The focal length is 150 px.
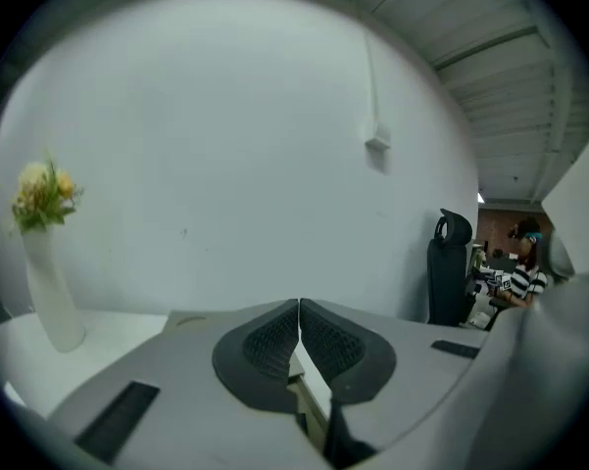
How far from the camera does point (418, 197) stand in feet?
1.735

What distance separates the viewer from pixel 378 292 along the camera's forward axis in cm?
51.9

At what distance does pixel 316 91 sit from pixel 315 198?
1.108 ft

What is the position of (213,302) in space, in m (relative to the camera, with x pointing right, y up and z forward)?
(-0.213, -0.178, 0.346)

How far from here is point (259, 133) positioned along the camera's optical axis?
31.7 centimetres

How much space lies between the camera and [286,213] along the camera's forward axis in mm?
371

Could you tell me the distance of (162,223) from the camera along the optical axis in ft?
0.942

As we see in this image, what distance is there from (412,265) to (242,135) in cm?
82.5

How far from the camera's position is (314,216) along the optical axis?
394 mm

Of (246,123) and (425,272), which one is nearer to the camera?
(246,123)

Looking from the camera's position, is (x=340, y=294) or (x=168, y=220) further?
(x=340, y=294)

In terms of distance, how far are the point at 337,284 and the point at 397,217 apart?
346 millimetres

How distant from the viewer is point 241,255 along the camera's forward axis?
35.4 cm

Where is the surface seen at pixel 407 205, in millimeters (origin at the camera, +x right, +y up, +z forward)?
(461, 119, 507)

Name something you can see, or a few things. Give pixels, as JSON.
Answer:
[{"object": "seated person", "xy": [524, 272]}, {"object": "vase", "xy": [51, 292]}, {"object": "black office chair", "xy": [450, 264]}]

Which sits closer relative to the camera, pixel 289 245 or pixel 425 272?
pixel 289 245

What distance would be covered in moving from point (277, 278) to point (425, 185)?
77.2 cm

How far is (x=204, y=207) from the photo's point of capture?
313 mm
